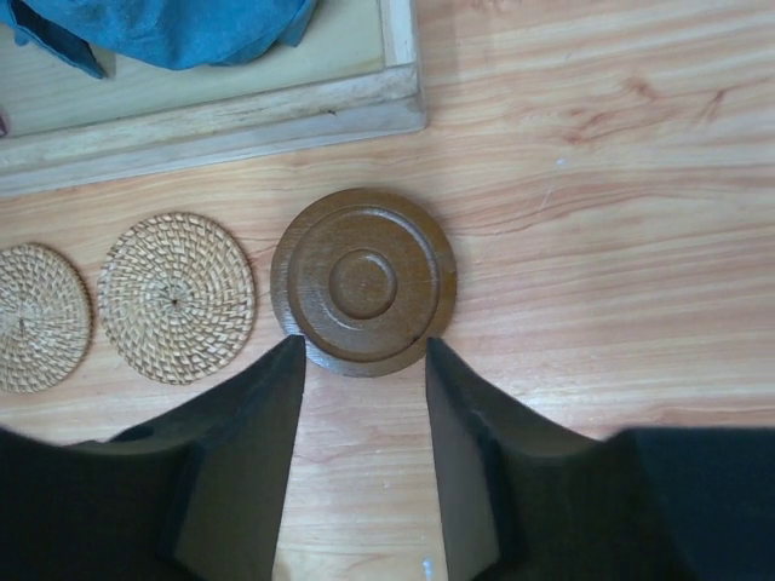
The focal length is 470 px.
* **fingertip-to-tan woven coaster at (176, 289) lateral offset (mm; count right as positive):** -124
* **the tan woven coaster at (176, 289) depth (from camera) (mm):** 293
